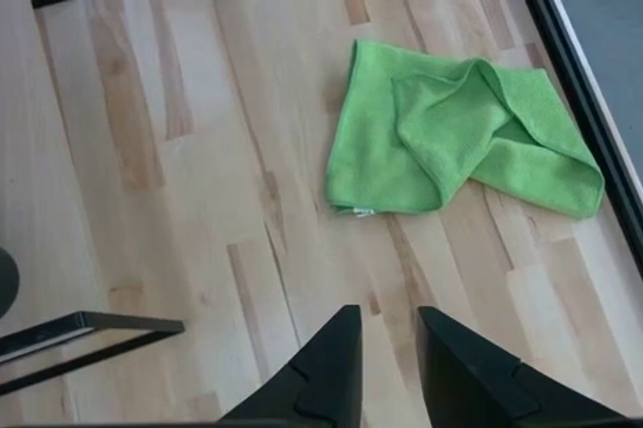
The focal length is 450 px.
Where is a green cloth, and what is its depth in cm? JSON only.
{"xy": [455, 132], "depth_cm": 46.5}
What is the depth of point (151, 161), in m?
0.473
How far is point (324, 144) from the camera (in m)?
0.484
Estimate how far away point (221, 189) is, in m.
0.471
